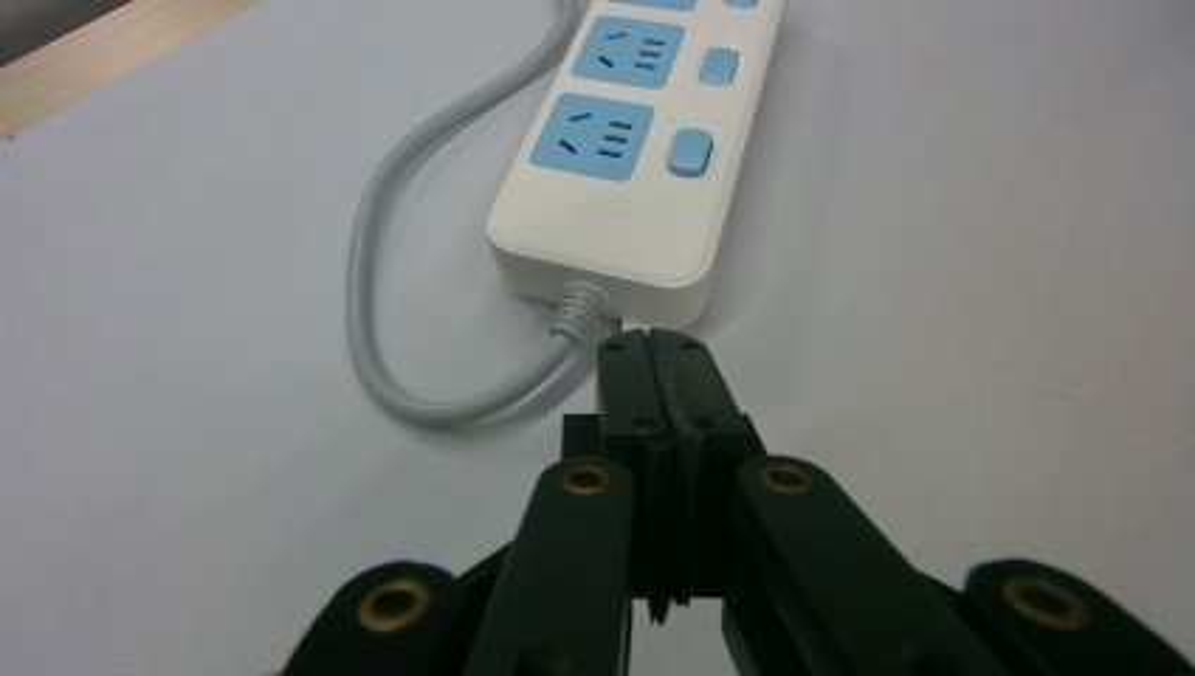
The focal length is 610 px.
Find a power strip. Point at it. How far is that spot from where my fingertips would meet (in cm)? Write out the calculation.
Where the fingertips would meet: at (649, 378), depth ~ 11.4 cm
Power strip: at (607, 218), depth ~ 18.6 cm
Ahead = object depth - fingertip depth = 18.6 - 11.4 = 7.2 cm
Right of the fingertips ~ -0.7 cm
Down from the fingertips ~ -4.4 cm
Total distance = sqrt(ahead**2 + right**2 + down**2) = sqrt(7.2**2 + (-0.7)**2 + (-4.4)**2) = 8.5 cm
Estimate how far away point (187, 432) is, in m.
0.20
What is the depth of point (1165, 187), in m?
0.21
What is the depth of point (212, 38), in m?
0.29
